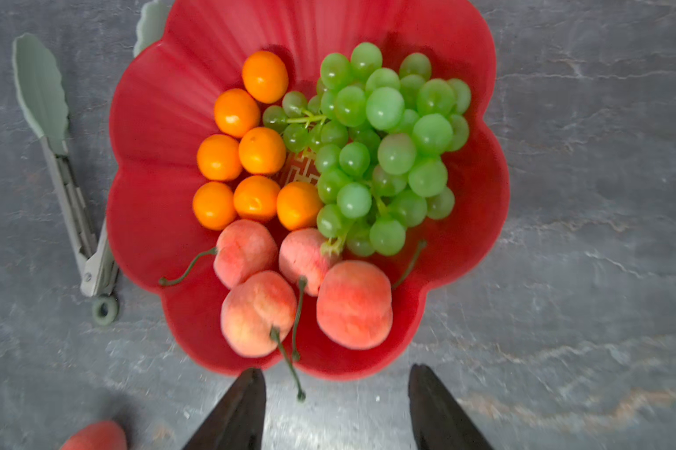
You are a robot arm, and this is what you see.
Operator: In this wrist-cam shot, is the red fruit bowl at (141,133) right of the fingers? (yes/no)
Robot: no
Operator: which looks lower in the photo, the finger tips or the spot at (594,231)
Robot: the finger tips
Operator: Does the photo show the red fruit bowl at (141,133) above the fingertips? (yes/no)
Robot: yes
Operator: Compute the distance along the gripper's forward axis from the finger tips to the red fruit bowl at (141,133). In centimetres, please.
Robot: 15.3
